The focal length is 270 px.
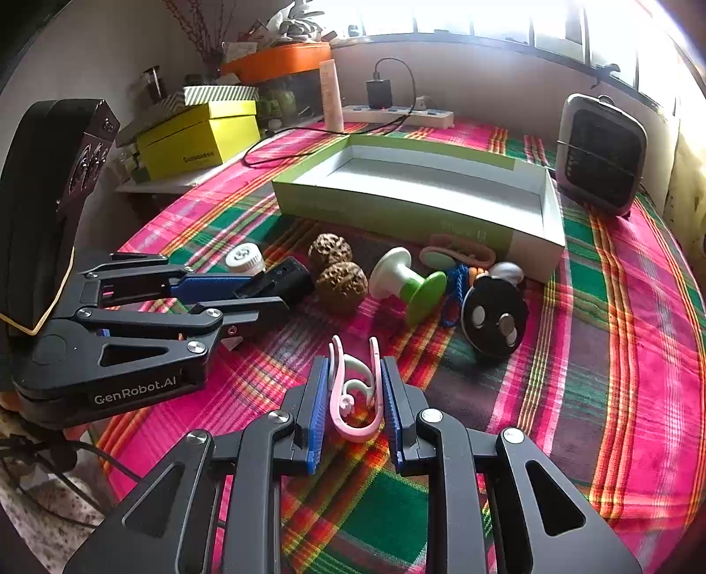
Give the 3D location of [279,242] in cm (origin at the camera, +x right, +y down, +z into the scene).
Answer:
(-6.0, -4.5, 22.1)

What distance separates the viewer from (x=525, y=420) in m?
0.103

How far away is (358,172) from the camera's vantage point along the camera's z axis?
288mm

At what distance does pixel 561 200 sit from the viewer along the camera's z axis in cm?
22.6

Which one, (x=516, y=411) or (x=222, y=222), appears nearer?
(x=516, y=411)

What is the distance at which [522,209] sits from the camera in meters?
0.213

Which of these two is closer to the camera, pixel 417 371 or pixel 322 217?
pixel 417 371

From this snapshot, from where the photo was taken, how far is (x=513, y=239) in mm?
147

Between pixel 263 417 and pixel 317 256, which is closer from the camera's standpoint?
pixel 263 417

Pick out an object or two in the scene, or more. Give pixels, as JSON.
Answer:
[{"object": "pink ear hook", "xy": [355, 398]}]

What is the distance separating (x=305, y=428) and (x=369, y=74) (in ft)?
2.459

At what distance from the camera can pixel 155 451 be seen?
0.109 m

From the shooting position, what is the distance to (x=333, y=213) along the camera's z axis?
215 mm

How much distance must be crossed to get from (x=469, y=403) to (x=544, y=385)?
0.152 feet

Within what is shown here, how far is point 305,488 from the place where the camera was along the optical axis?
0.099 m

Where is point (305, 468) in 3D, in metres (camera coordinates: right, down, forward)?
(-0.013, 0.048, 0.064)

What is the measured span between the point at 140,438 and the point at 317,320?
143mm

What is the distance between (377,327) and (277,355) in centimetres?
5.9
